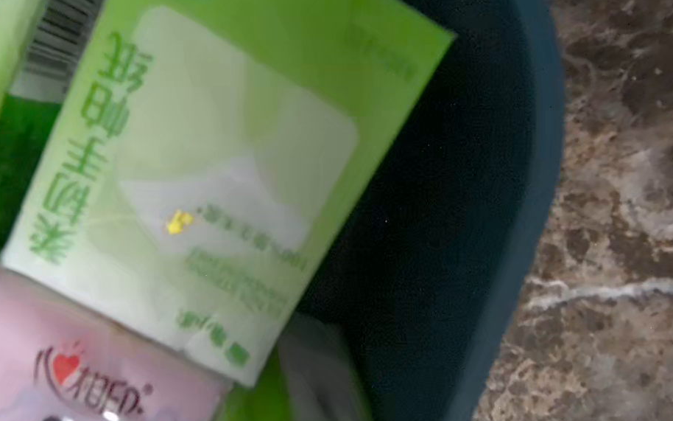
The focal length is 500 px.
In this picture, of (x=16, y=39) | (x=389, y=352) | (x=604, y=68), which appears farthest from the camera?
(x=604, y=68)

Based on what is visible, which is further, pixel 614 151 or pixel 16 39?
pixel 614 151

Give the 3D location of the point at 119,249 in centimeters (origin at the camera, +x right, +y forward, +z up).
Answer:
(-3.9, 8.7, -0.7)

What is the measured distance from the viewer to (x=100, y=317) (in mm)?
89

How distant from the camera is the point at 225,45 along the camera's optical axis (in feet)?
0.271

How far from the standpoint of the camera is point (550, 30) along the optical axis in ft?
0.274

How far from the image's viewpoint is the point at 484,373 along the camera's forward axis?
0.092 meters

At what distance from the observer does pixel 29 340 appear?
0.289 feet

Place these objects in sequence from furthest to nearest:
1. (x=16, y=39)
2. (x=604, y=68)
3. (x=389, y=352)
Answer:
(x=604, y=68) → (x=389, y=352) → (x=16, y=39)

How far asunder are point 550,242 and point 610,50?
56 millimetres

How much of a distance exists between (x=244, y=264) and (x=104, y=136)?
0.106ft

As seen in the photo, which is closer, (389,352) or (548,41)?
(548,41)

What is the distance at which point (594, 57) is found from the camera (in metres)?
0.153

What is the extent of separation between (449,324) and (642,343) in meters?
0.107

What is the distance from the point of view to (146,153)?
0.277 feet

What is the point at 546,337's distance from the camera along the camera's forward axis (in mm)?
167

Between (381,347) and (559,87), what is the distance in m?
0.068

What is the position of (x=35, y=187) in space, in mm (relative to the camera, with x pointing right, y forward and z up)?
(-54, 84, 4)

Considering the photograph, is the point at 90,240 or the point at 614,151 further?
the point at 614,151

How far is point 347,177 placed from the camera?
8.8 centimetres

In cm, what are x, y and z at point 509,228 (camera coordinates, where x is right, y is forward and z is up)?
(2.9, 8.9, -0.3)

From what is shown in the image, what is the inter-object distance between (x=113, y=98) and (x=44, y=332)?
0.042 meters

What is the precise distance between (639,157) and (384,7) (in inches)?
4.51
